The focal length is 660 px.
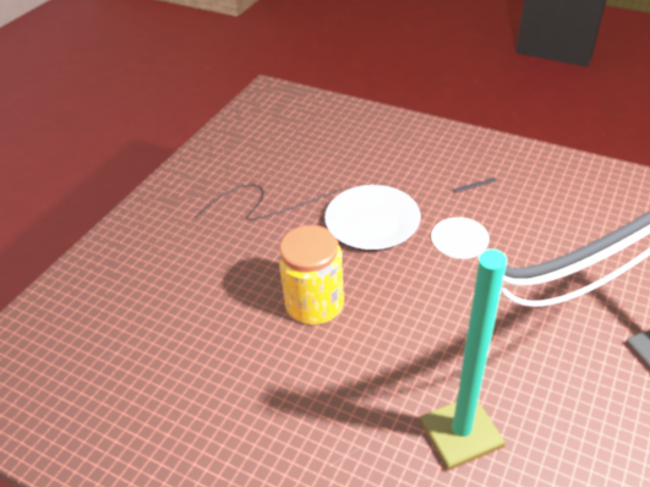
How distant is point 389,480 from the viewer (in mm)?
751

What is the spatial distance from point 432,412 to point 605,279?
261 mm

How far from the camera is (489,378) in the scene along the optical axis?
0.841 metres

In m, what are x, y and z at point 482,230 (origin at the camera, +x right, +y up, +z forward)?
(0.248, 0.020, 1.032)

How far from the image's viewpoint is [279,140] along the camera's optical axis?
1.242 m

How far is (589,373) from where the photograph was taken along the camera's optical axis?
838mm

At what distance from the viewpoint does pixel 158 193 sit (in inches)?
45.16

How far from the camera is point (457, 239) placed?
102.1 cm

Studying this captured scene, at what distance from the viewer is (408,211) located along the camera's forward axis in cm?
106.0

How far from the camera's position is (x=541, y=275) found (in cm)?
61.3

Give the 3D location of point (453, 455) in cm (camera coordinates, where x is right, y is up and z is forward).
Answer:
(14.8, -24.5, 75.2)

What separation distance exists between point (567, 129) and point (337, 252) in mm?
2015

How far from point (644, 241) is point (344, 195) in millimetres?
472

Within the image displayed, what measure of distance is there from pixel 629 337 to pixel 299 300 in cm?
44.7

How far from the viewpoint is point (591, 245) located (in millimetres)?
622

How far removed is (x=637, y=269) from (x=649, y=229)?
36.4 centimetres

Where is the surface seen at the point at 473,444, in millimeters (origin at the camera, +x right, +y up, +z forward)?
(173, -235, 761)
